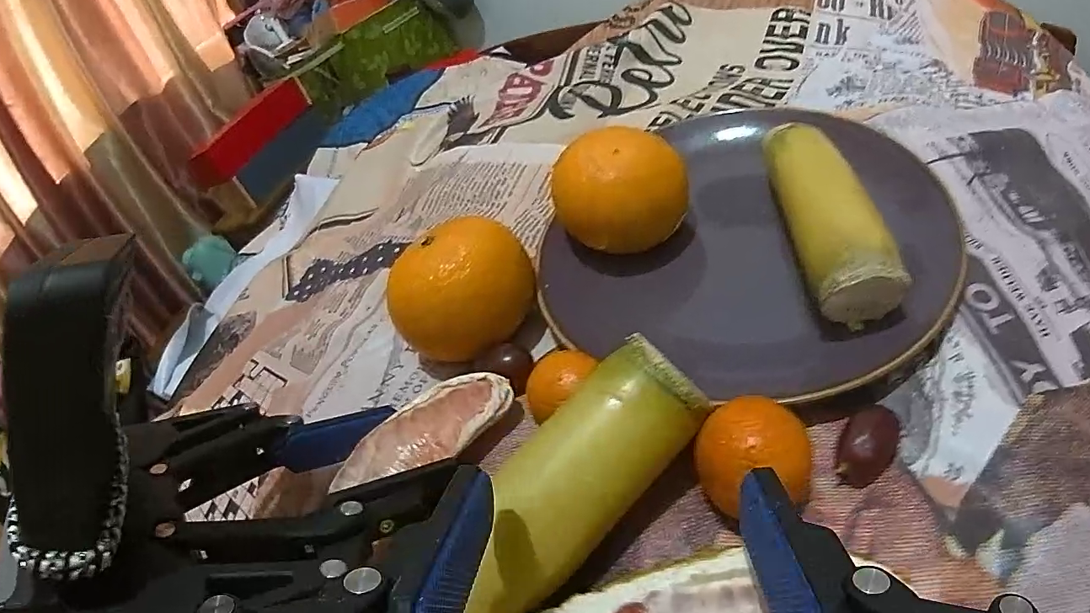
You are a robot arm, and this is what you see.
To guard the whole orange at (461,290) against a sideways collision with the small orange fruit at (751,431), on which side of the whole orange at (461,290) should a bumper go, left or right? Right
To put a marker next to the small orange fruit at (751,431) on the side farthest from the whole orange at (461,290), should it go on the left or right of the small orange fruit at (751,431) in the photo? Right
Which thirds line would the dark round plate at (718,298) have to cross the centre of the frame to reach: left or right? Left
